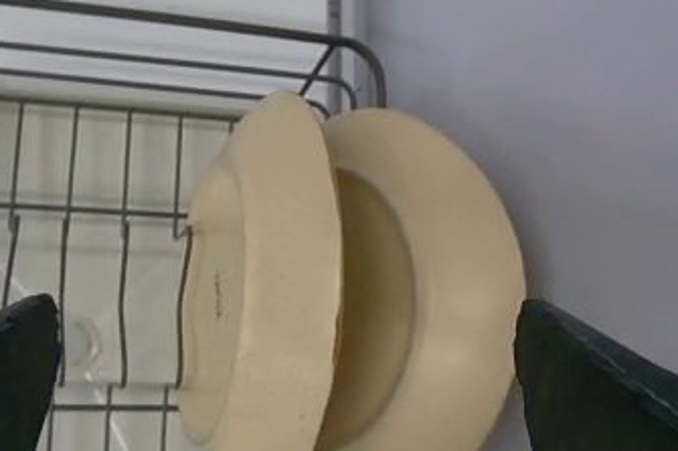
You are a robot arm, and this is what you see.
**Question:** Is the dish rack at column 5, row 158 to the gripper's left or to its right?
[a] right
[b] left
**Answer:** b

